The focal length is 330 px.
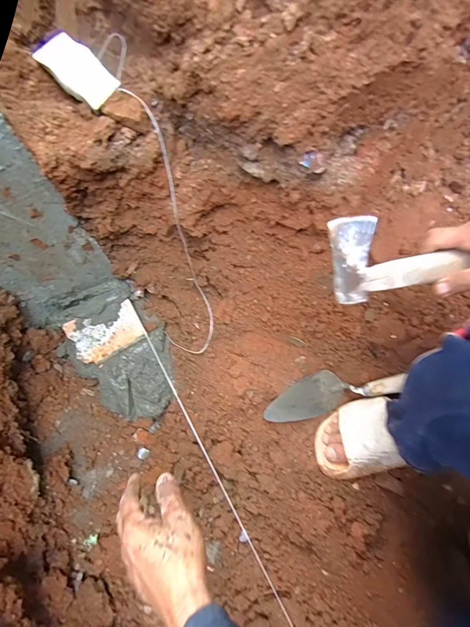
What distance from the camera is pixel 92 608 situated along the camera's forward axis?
49.8 centimetres

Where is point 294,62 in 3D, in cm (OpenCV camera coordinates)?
(7.0, -29.6, 39.3)

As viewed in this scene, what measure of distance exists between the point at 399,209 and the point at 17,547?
85.1 cm

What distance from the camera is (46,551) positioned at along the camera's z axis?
51.2 centimetres

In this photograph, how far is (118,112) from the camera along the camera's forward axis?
44.5cm

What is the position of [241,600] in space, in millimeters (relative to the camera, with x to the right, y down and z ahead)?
(12, 518, 601)

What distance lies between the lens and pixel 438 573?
0.56 m

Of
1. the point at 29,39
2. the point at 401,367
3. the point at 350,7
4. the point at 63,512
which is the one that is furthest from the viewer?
the point at 29,39

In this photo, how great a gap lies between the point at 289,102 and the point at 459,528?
73.9 centimetres

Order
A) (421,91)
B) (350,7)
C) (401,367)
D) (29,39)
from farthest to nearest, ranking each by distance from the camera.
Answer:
(29,39), (401,367), (421,91), (350,7)

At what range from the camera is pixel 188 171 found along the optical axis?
513 mm

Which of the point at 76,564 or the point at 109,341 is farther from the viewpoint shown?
the point at 109,341

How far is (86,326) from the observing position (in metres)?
0.68

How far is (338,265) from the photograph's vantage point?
0.39 metres

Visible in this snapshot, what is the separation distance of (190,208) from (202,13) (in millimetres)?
234

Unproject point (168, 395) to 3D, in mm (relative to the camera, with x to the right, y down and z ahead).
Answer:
(-142, 175, 708)

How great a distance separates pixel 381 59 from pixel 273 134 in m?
0.16

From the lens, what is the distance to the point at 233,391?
2.150 ft

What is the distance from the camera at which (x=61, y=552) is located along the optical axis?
1.733 feet

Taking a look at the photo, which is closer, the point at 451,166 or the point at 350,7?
the point at 350,7

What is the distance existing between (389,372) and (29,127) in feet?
2.35

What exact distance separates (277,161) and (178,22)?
20.1cm

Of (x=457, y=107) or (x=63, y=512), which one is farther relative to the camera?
(x=457, y=107)
